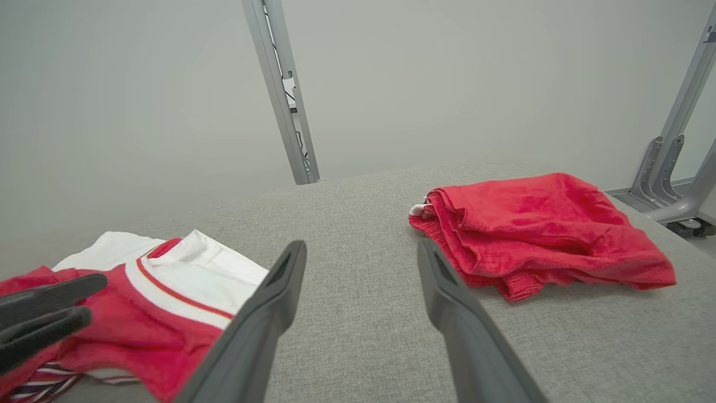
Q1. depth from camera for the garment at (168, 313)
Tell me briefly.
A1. The distance between the lens and the garment at (168, 313) is 19.1cm.

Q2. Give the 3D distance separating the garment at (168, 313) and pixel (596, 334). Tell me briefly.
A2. The 3D distance between the garment at (168, 313) and pixel (596, 334) comes to 28.7cm.

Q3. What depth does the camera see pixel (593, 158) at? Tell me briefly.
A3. The distance from the camera to pixel (593, 158) is 77.0cm.

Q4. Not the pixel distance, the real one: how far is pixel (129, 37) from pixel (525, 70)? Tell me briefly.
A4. Pixel (129, 37) and pixel (525, 70) are 86.4cm apart.

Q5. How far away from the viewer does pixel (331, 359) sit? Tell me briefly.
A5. From where the picture was taken, pixel (331, 359) is about 17.9cm away.

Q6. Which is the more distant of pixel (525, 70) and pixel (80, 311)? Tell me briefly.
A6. Measured from the camera, the farther of pixel (525, 70) and pixel (80, 311) is pixel (525, 70).

